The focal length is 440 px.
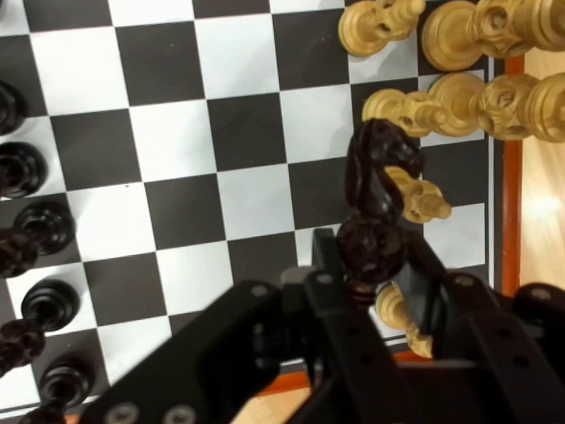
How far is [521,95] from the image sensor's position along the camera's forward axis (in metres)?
0.189

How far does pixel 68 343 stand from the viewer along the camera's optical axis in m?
0.250

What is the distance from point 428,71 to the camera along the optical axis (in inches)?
9.70

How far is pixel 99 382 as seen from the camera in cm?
25.8

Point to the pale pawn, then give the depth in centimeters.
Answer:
[425, 200], 20.5 centimeters

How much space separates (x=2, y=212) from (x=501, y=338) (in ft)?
0.779

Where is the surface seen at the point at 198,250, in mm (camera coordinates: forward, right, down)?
(250, -47, 22)

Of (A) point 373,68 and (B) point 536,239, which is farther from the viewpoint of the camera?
(B) point 536,239

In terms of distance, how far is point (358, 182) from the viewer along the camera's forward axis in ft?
0.540

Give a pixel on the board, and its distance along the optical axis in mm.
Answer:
(512, 176), 271 mm

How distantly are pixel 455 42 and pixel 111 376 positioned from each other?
0.267 metres

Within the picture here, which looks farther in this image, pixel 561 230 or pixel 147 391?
pixel 561 230

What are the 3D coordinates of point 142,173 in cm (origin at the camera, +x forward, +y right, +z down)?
(23.6, -7.4, -2.1)

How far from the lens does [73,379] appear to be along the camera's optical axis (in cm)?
24.3

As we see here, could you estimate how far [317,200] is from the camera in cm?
25.4

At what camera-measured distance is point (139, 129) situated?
23.2 cm

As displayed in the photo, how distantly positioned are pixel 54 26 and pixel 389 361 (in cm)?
22.1

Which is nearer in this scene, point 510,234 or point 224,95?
point 224,95

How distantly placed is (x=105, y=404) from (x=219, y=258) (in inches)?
6.75

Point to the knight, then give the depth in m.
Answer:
(377,187), 0.160 m
